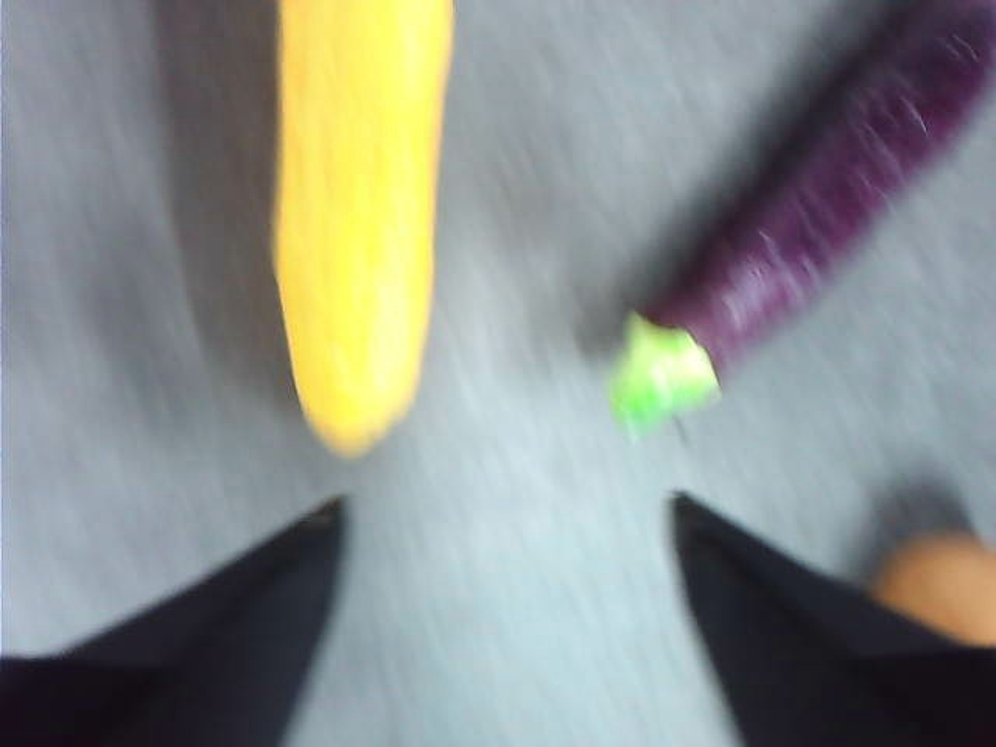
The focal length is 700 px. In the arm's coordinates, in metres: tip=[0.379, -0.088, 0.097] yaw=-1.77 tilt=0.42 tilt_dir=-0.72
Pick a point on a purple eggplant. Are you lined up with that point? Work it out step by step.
Purple eggplant: at (908, 94)
Going straight down, the gripper lands at: (450, 463)
Error right in the image ≈ 0.129 m
Error up in the image ≈ 0.108 m
Image right, in the arm's axes = (cos(yaw), sin(yaw)) = (cos(-1.77), sin(-1.77)) = (-0.198, -0.980)
Image up, in the arm's axes = (-sin(yaw), cos(yaw)) = (0.980, -0.198)
Move = error right × image right + error up × image up = 0.129 × (-0.198, -0.980) + 0.108 × (0.980, -0.198) = (0.080, -0.148) m
New position = tip + move = (0.379, -0.088) + (0.080, -0.148) = (0.459, -0.236) m
Length of the move = √(0.080² + (-0.148)²) = 0.168 m
Lined up (within 0.02 m)? 0.168 ≥ 0.02, so no
